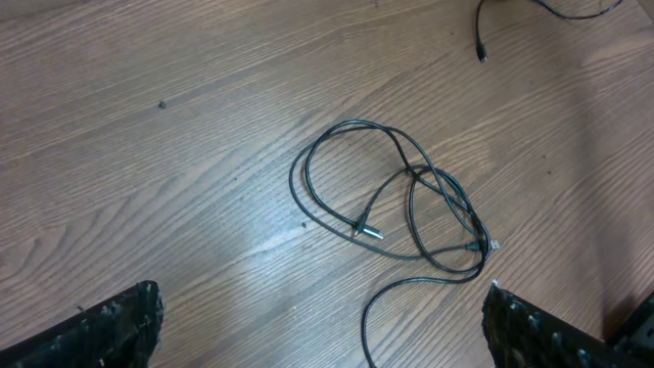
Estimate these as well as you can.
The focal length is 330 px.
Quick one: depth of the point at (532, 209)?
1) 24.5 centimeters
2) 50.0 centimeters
2) 50.0 centimeters
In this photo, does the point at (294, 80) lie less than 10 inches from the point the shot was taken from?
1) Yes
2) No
2) No
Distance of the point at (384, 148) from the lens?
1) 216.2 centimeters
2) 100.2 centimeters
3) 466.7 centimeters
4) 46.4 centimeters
4) 46.4 centimeters
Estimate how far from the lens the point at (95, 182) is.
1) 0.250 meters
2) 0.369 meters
2) 0.369 meters
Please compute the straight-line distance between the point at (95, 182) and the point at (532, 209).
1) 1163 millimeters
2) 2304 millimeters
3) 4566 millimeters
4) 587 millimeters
4) 587 millimeters
